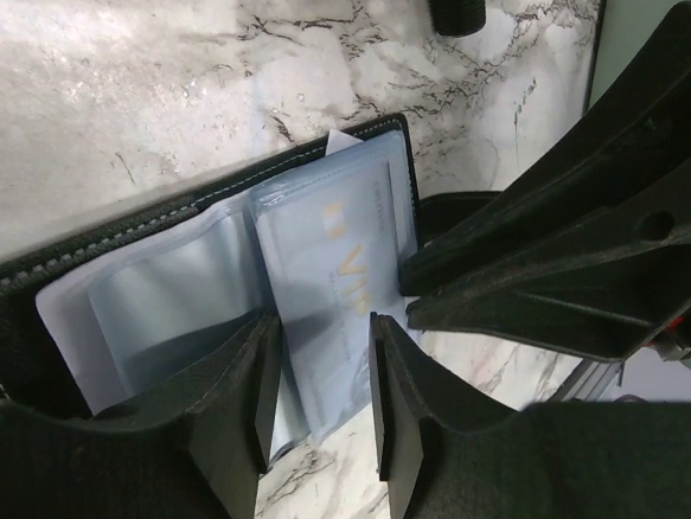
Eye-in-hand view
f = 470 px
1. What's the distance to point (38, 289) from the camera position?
Around 10.2 centimetres
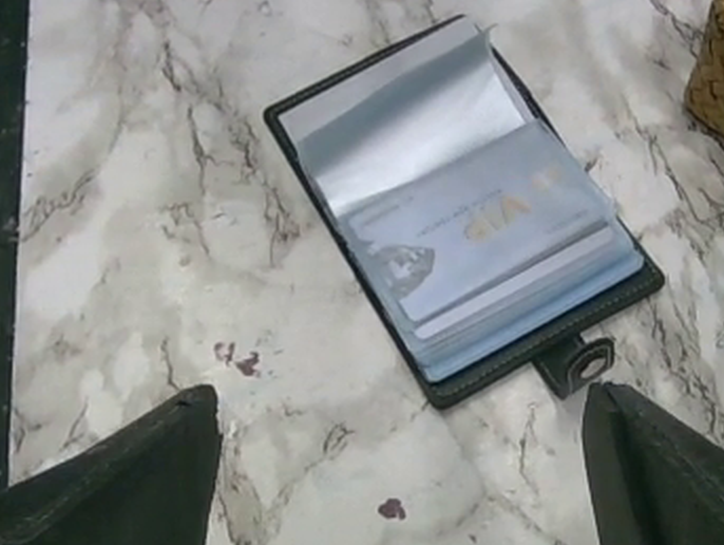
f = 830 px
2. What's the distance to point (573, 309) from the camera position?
Around 30.8 centimetres
